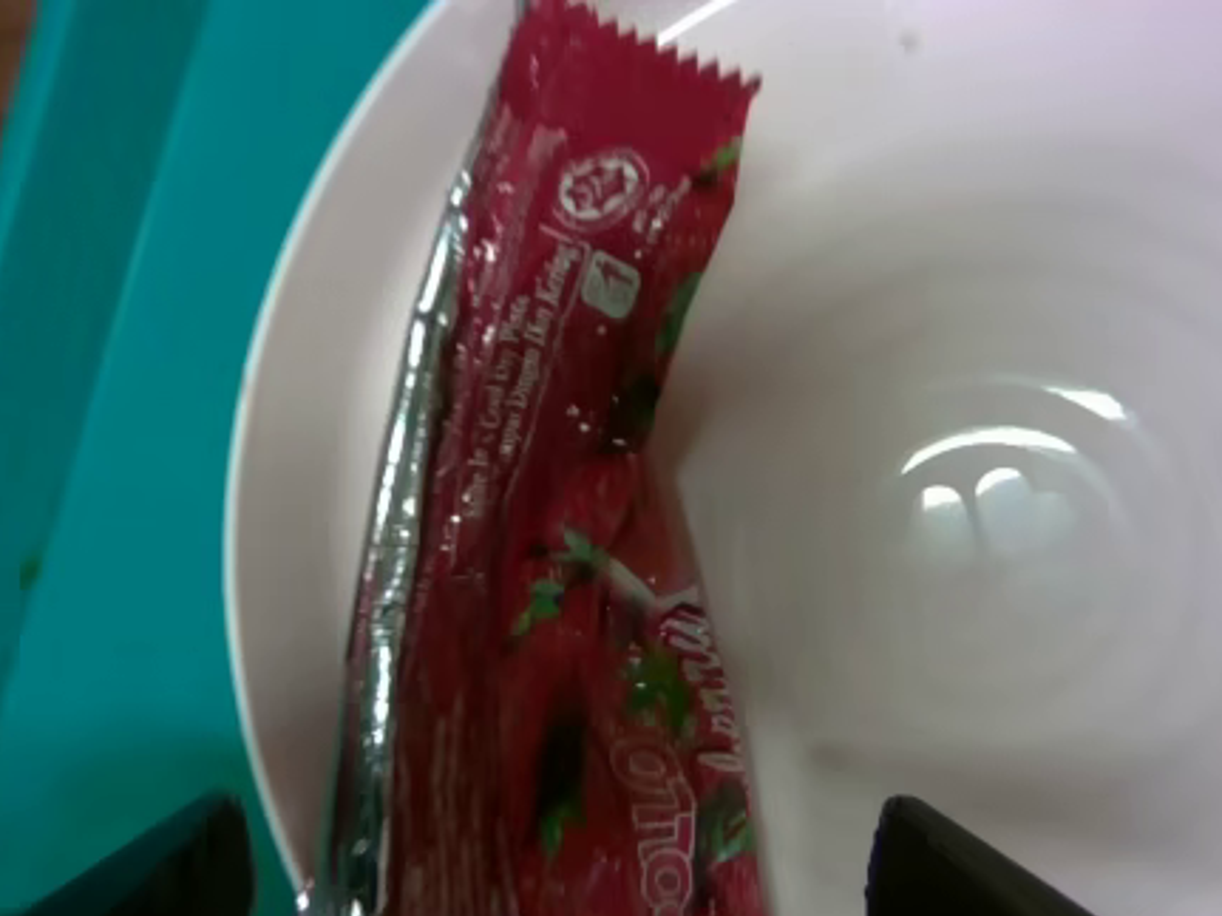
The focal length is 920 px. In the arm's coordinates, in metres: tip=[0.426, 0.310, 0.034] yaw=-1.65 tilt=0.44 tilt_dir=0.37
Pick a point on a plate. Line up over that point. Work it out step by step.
Plate: at (1064, 415)
Spot straight below the gripper: (577, 803)
Offset right in the image ≈ 0.057 m
Offset up in the image ≈ 0.046 m
Image right, in the arm's axes = (cos(yaw), sin(yaw)) = (cos(-1.65), sin(-1.65)) = (-0.079, -0.997)
Image up, in the arm's axes = (-sin(yaw), cos(yaw)) = (0.997, -0.079)
Move = offset right × image right + offset up × image up = 0.057 × (-0.079, -0.997) + 0.046 × (0.997, -0.079) = (0.041, -0.060) m
Target = tip + move = (0.426, 0.310) + (0.041, -0.060) = (0.467, 0.250) m
Length of the move = √(0.041² + (-0.060)²) = 0.073 m
Lined up before moving (within 0.02 m)? 0.073 ≥ 0.02, so no
